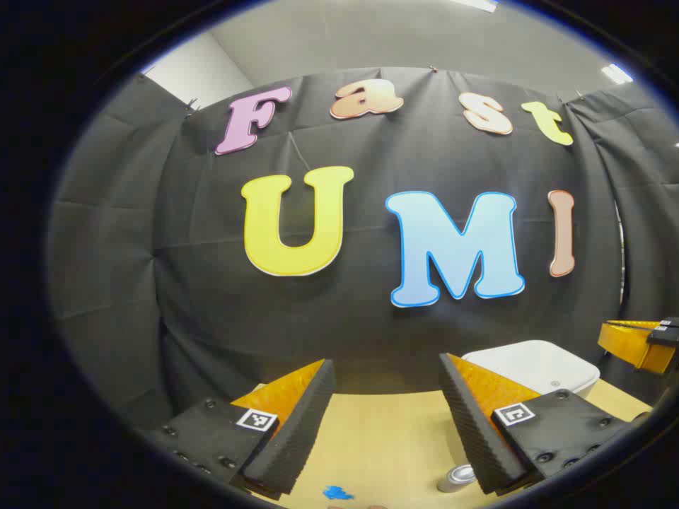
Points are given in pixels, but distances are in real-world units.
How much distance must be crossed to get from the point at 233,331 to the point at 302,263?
0.38 metres

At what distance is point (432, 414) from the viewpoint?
1.520 ft

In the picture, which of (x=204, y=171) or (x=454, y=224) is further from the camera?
(x=204, y=171)

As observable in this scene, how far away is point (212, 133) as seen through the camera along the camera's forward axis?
2.539ft

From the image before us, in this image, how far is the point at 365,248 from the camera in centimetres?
62.2

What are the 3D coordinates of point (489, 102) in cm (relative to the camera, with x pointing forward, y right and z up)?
(48.6, 48.0, 62.8)

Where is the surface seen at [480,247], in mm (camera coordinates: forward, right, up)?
(523, 377, 23)

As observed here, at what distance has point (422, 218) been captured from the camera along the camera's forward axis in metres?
0.57

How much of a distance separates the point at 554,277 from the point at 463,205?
38.4 cm

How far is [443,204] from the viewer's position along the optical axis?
0.57 meters

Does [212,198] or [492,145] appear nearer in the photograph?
[492,145]

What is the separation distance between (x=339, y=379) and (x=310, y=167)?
77.1 centimetres

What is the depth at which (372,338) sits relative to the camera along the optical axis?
60.8cm

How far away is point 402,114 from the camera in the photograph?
2.016 ft

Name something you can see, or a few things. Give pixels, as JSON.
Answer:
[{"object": "silver pop can", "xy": [456, 478]}, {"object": "white desktop bin", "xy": [537, 362]}]

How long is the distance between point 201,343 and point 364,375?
64.4 cm

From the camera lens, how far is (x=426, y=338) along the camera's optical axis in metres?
0.58
